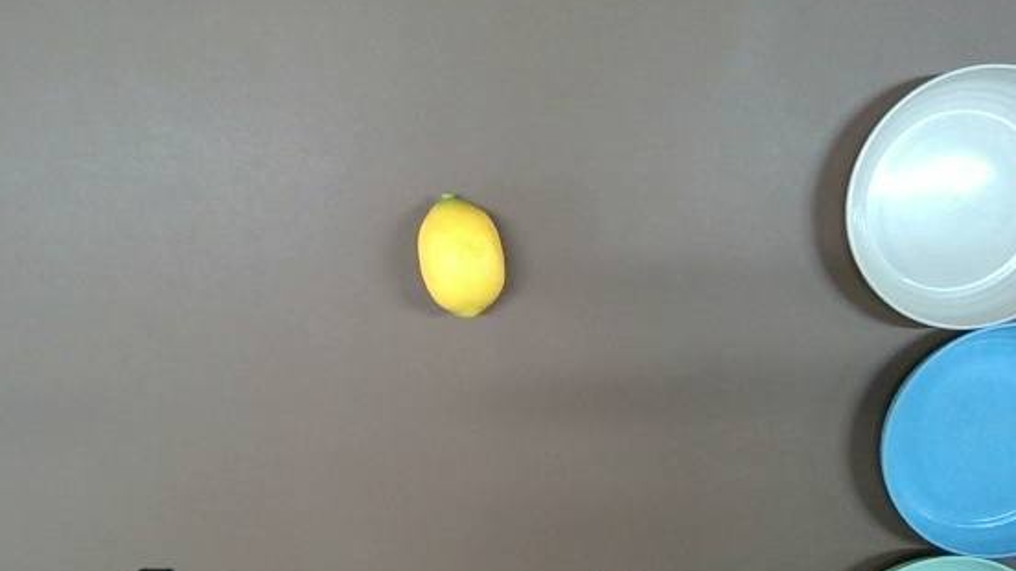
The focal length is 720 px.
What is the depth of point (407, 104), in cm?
55.0
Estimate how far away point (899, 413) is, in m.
0.574
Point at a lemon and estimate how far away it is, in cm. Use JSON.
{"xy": [461, 255], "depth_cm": 50.9}
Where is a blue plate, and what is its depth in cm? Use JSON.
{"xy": [948, 442], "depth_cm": 58.2}
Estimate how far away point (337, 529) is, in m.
0.606
